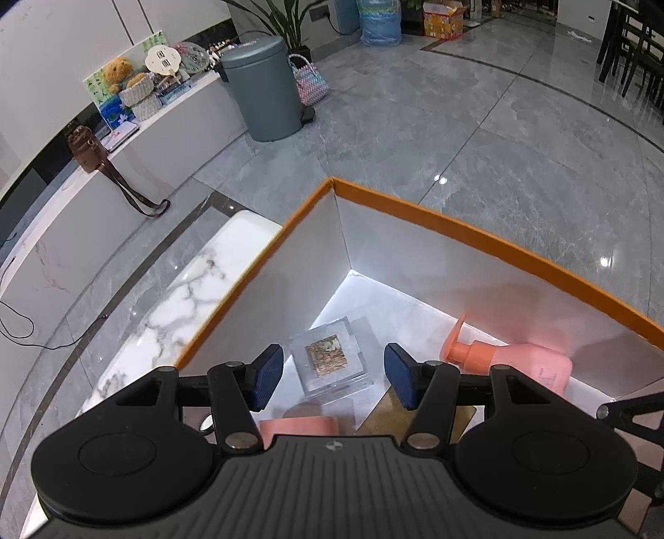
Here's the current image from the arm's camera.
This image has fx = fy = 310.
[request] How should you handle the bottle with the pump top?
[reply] Grip its body gently, avoiding the pump.
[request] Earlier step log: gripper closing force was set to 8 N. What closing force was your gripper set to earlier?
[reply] My gripper's closing force was set to 8 N.
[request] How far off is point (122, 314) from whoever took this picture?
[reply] Roughly 803 mm
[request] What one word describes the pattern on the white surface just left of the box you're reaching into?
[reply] Marbled
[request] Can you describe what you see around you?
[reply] I'm looking down into a white-walled box with an orange rim that holds a pink pump bottle, a small clear case and a few other items. My black gripper with blue-padded fingers is at the bottom of the view. Beyond the box is a shiny grey floor, with a lidded bin, a plant and a white ledge holding a bag and soft toys.
